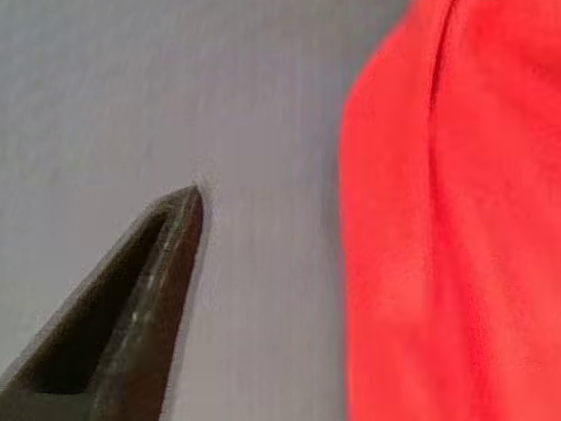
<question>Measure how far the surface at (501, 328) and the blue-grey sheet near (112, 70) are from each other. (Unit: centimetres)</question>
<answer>16.1 cm</answer>
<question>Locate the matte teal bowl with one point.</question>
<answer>I can't spot any matte teal bowl.</answer>
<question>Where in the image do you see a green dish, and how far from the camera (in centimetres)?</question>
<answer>I don't see the green dish anywhere in the frame.</answer>
